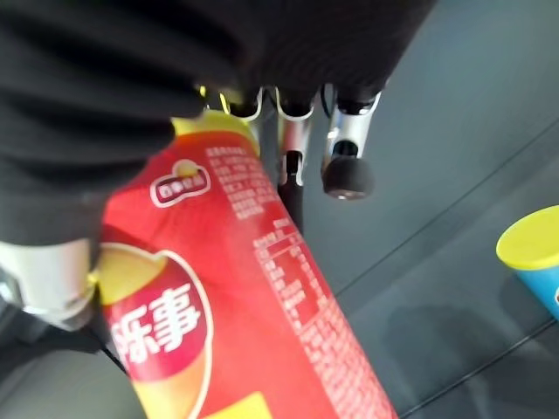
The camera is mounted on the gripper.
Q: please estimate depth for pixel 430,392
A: 426 millimeters.
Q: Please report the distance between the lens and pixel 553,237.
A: 212 millimeters.
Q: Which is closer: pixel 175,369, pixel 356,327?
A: Pixel 175,369.
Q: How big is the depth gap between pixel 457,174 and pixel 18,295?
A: 314 millimeters.
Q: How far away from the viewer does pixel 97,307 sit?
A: 89 millimeters.
